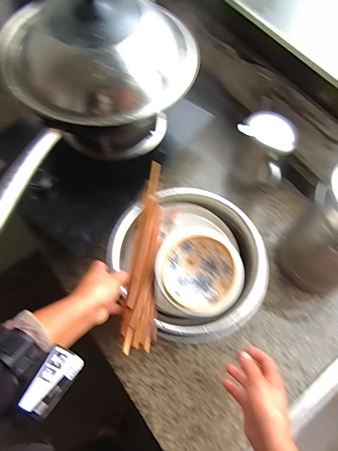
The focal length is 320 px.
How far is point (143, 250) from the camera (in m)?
0.506
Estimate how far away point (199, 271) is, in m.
0.481
